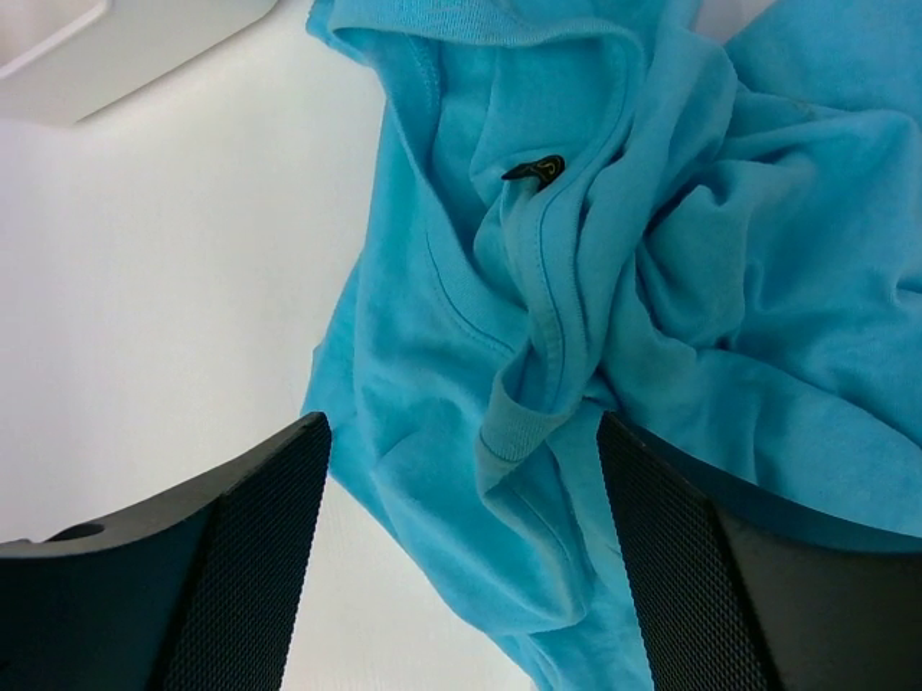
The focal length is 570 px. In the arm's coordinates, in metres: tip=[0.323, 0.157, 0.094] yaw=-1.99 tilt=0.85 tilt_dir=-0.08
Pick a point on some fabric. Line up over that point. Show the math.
Fabric: pixel (605, 288)
Spot straight below the gripper: (477, 416)
Gap right in the picture ≈ 0.034 m
Gap up in the picture ≈ 0.036 m
Picture right, in the arm's axes = (cos(yaw), sin(yaw)) = (cos(-1.99), sin(-1.99)) = (-0.407, -0.913)
Picture up, in the arm's axes = (-sin(yaw), cos(yaw)) = (0.913, -0.407)
Move = gap right × picture right + gap up × picture up = 0.034 × (-0.407, -0.913) + 0.036 × (0.913, -0.407) = (0.019, -0.046) m
New position = tip + move = (0.323, 0.157) + (0.019, -0.046) = (0.342, 0.111) m
Distance to move = √(0.019² + (-0.046)²) = 0.050 m
Lined up to begin with (within 0.02 m)? 0.050 ≥ 0.02, so no
